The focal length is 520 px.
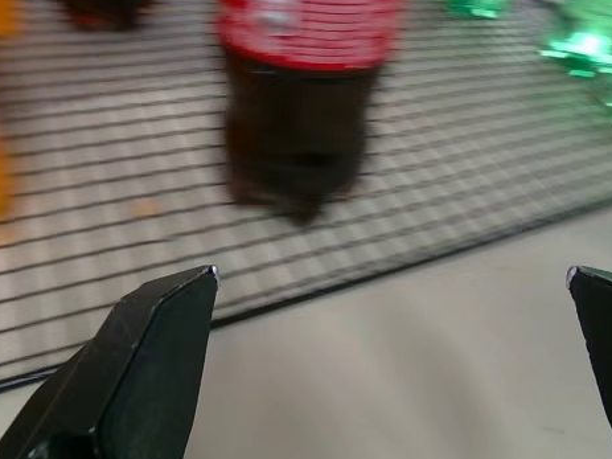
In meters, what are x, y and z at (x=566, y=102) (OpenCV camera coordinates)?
(0.160, -0.079, 0.313)

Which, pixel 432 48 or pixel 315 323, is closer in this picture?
pixel 315 323

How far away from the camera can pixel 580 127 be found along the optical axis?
29.2 centimetres

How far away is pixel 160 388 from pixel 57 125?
206 millimetres

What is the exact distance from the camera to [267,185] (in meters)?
0.197

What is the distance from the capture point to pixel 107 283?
0.610 feet

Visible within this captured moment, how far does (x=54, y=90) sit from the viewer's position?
0.263m

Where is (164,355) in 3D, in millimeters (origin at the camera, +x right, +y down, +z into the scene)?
(-20, 18, 75)

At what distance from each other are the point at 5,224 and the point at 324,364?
128 mm

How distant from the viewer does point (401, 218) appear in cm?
22.3

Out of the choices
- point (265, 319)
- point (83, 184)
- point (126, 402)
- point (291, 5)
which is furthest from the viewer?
point (83, 184)

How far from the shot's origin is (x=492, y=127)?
0.283 m

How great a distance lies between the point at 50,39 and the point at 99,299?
178 mm

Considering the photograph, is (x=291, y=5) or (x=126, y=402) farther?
(x=291, y=5)

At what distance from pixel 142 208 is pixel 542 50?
0.970 ft

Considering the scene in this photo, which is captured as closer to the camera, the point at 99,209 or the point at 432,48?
the point at 99,209

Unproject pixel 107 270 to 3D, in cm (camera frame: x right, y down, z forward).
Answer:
(-7.0, 1.5, 19.0)

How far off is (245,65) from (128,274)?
8.3 centimetres

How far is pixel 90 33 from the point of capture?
30.0cm

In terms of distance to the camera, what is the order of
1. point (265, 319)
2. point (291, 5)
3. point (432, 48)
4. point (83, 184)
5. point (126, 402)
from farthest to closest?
1. point (432, 48)
2. point (83, 184)
3. point (265, 319)
4. point (291, 5)
5. point (126, 402)

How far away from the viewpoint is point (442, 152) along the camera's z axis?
10.27 inches

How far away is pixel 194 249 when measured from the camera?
201mm

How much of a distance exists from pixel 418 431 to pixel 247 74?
12.5 cm
